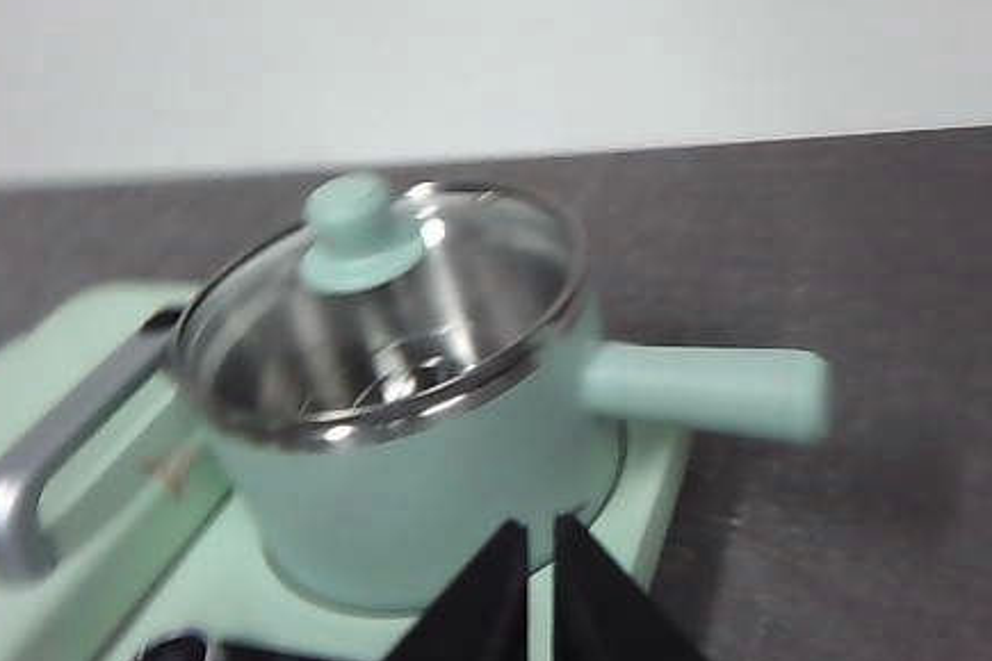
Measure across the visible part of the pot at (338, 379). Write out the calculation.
Actual span ~ 17.2 cm
Opposite edges: (389, 609), (419, 186)
Apparent span = sqrt((419 - 389)**2 + (609 - 186)**2) = 424 px
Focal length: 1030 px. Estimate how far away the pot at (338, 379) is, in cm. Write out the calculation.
Distance = focal length * actual span / apparent span = 1030 * 17.2 / 424 = 41.8 cm
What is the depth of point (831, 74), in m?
0.719
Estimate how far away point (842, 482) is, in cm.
45.5
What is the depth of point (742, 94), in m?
0.749
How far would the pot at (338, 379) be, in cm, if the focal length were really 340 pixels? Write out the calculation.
Distance = focal length * actual span / apparent span = 340 * 17.2 / 424 = 13.8 cm
